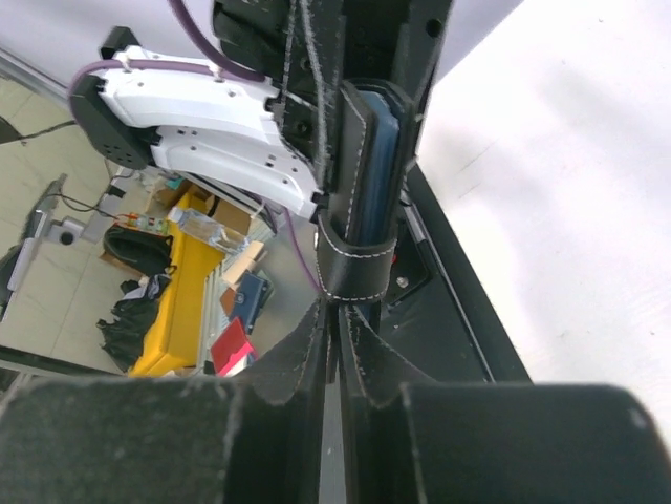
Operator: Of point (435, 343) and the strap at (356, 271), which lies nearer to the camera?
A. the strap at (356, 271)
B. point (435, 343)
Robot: A.
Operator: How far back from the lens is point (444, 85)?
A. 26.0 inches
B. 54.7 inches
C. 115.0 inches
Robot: A.
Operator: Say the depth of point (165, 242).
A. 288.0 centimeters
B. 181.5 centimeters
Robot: A.
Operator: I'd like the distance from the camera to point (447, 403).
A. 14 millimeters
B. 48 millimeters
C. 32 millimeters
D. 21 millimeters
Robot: C.
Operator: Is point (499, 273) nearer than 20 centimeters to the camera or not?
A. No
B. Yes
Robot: A.
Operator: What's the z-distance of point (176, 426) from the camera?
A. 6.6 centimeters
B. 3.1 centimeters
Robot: B.
